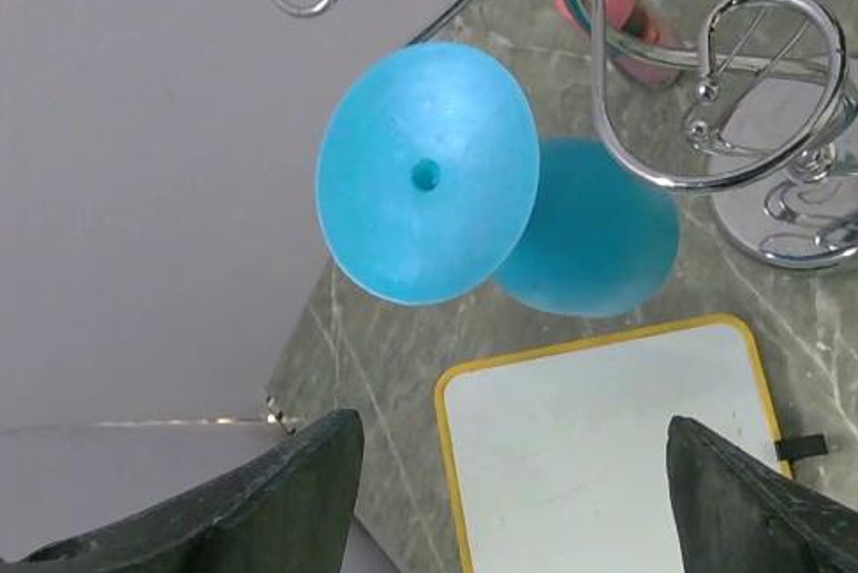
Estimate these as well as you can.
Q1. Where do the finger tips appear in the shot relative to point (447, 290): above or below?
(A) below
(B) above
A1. A

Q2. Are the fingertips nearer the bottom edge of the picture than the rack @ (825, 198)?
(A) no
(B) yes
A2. B

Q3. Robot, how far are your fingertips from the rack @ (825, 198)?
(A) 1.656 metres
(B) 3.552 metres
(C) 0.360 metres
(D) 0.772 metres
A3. C

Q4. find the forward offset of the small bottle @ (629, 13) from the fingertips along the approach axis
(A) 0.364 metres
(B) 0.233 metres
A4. A

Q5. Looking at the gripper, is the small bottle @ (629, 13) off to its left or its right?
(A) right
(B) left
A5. A

